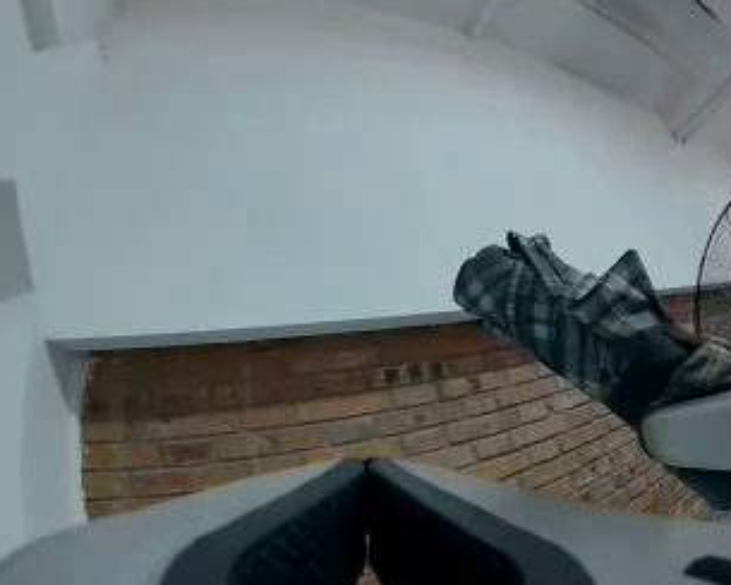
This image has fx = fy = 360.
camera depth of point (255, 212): 80.6 centimeters
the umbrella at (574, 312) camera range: 17.9 centimeters
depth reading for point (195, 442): 68.8 centimeters
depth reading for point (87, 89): 70.5 centimeters
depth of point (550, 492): 85.7 centimeters
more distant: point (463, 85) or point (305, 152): point (463, 85)
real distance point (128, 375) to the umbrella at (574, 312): 84.0 centimeters
